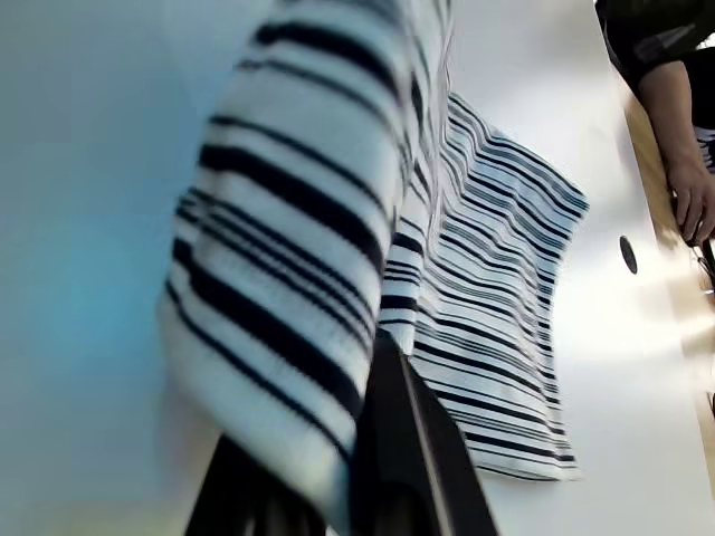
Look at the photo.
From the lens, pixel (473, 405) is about 0.175 m away.
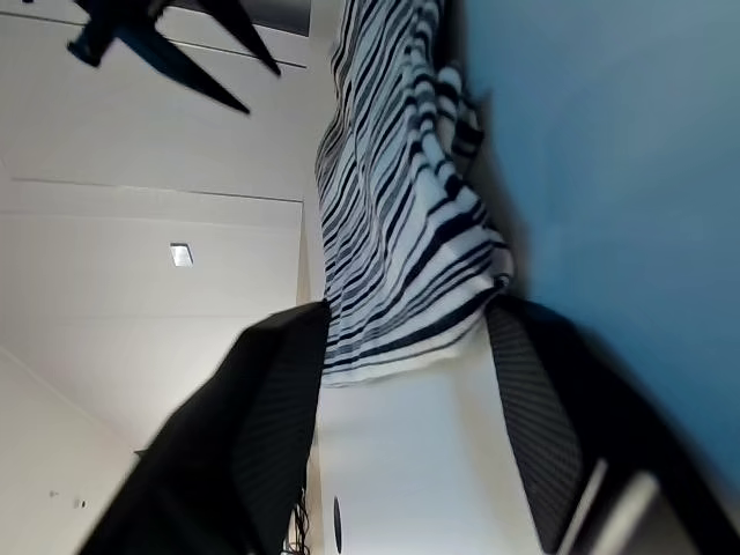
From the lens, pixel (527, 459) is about 0.073 m away.
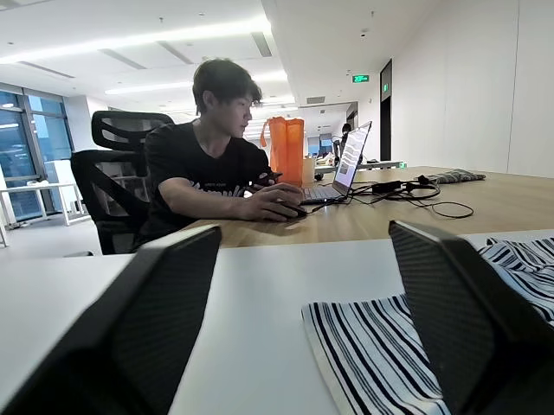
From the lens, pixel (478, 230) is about 0.454 m away.
